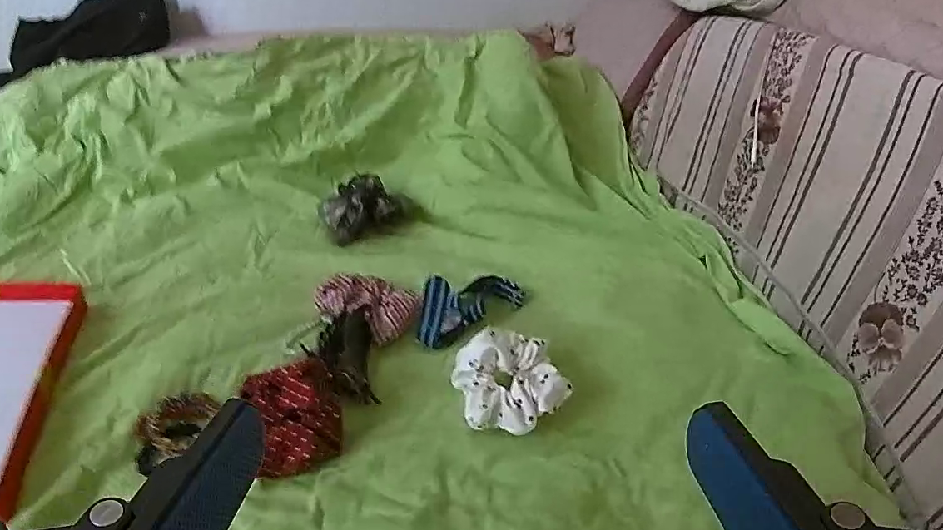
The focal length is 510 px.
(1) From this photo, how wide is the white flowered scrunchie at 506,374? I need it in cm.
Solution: 7.2cm.
